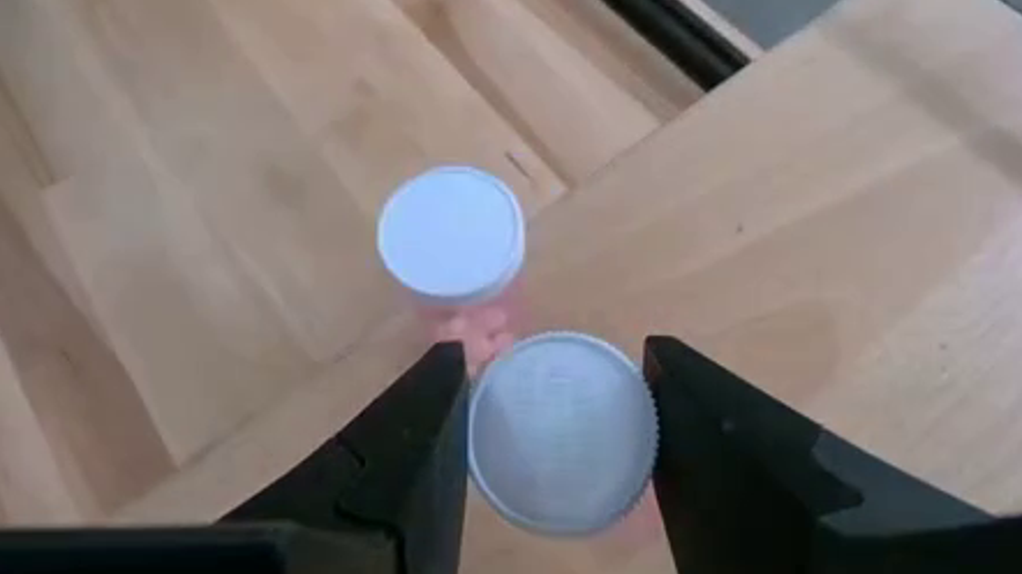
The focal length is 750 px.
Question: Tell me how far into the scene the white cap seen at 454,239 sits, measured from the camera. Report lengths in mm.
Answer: 133

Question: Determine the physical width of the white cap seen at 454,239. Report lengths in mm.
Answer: 26

